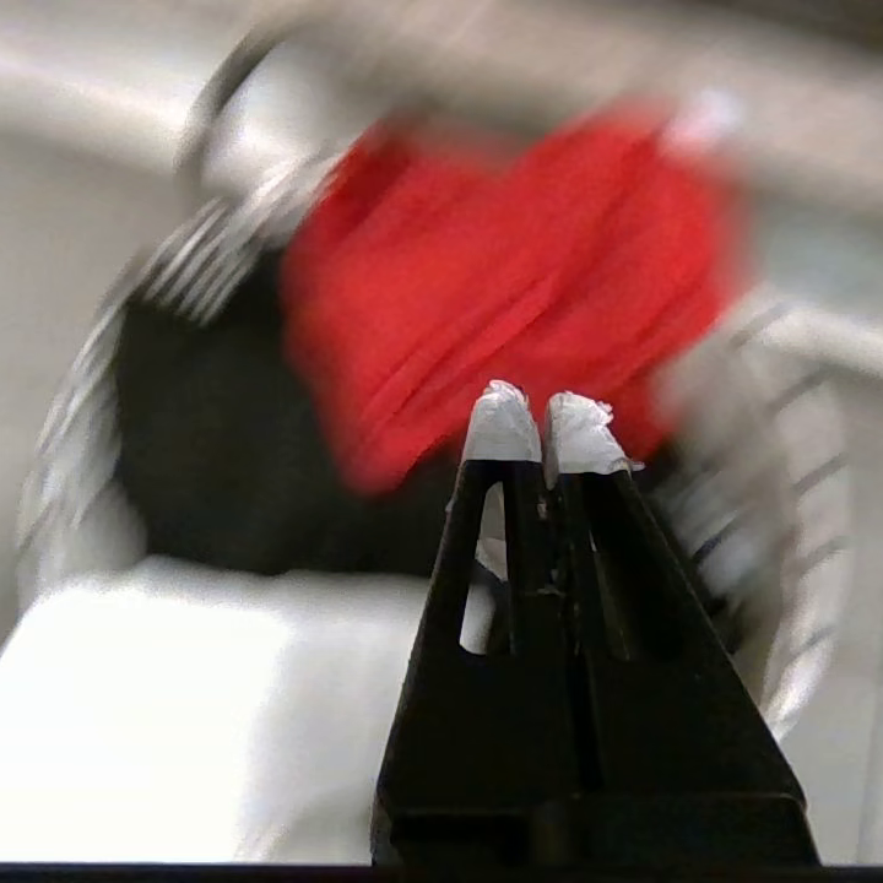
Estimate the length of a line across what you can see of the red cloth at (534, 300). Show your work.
Actual span ≈ 22.8 cm
Edge pixels: (285, 315), (737, 289)
Apparent span = √((737 - 285)² + (315 - 289)²) = 453 px
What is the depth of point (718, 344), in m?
0.40
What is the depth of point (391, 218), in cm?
38.7
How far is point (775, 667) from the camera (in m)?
0.34
